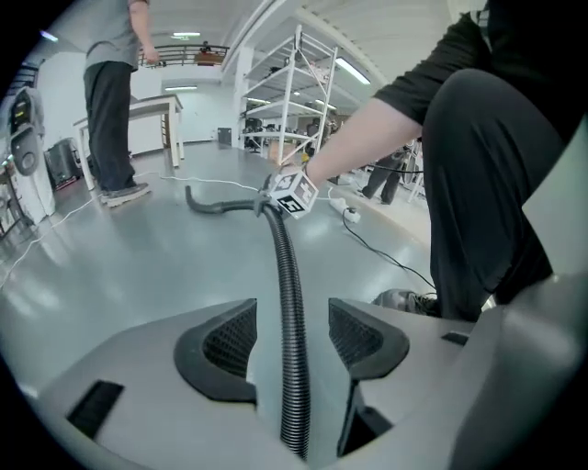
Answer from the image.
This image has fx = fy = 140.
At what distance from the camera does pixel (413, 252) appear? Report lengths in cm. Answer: 52.8 cm
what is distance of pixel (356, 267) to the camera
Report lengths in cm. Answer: 41.2 cm
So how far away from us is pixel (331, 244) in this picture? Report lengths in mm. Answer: 485 mm
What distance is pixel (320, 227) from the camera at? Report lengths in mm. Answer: 562 mm
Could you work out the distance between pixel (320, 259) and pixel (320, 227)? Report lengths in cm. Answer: 18.0 cm
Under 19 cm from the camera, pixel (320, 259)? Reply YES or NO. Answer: NO
